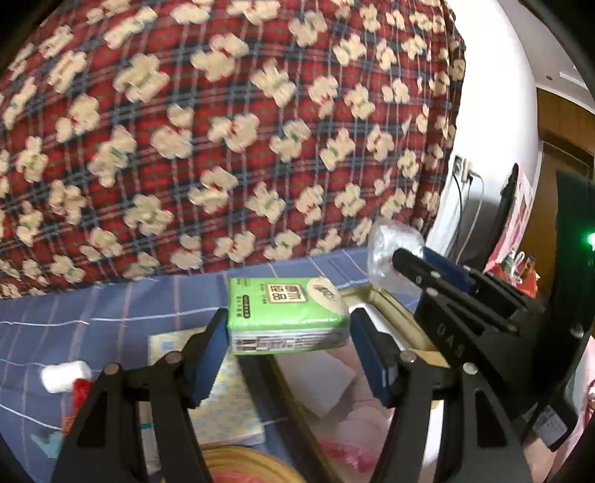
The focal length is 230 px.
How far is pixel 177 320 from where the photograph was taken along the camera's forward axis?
292 millimetres

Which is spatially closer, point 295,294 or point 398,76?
point 295,294

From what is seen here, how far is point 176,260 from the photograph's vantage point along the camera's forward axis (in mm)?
365

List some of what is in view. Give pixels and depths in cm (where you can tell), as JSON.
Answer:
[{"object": "open box", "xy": [386, 316], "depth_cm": 32.3}, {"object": "small white roll", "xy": [64, 375]}, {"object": "big red plaid blanket", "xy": [231, 123], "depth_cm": 28.2}, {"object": "green tissue pack", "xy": [286, 312], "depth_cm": 11.3}]

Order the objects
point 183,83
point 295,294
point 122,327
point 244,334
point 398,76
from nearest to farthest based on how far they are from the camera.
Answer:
1. point 244,334
2. point 295,294
3. point 183,83
4. point 122,327
5. point 398,76

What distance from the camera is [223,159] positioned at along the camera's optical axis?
309 mm

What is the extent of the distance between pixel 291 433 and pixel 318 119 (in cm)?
44.8

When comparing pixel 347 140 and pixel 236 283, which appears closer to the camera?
pixel 236 283

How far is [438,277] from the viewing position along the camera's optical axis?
0.119 meters

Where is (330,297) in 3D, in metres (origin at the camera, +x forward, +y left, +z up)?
(0.128, -0.022, -0.025)

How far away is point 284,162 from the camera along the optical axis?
0.363 meters

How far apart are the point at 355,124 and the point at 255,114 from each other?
0.205m

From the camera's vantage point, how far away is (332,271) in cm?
44.7

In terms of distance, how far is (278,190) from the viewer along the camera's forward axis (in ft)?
1.274

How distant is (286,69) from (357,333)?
0.368 meters

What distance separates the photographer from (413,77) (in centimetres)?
34.4

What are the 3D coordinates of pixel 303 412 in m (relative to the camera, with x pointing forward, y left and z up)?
(0.158, -0.011, -0.134)

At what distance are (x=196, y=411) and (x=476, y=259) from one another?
3.385ft
